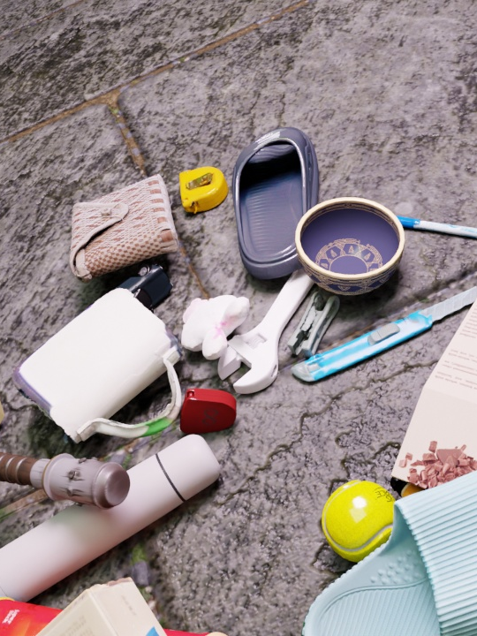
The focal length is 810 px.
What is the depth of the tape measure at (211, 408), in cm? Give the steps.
Edge pixels: (180, 412), (236, 412)
Physical size ≈ 5.5 cm
Size in pixels = 236 − 180 = 56 px
Depth = focal length × physical size / size in pixels = 810 × 5.5 / 56 = 79.6 cm
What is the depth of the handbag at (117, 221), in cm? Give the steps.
Edge pixels: (70, 247), (172, 213)
Physical size ≈ 13.0 cm
Size in pixels = √((172 − 70)² + (247 − 213)²) = 108 px
Depth = focal length × physical size / size in pixels = 810 × 13.0 / 108 = 97.5 cm
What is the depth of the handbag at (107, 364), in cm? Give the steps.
Edge pixels: (56, 424), (166, 328)
Physical size ≈ 14.8 cm
Size in pixels = √((166 − 56)² + (424 − 328)²) = 146 px
Depth = focal length × physical size / size in pixels = 810 × 14.8 / 146 = 82.1 cm
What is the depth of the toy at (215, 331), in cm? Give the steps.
Edge pixels: (182, 318), (246, 318)
Physical size ≈ 6.7 cm
Size in pixels = 246 − 182 = 64 px
Depth = focal length × physical size / size in pixels = 810 × 6.7 / 64 = 84.8 cm
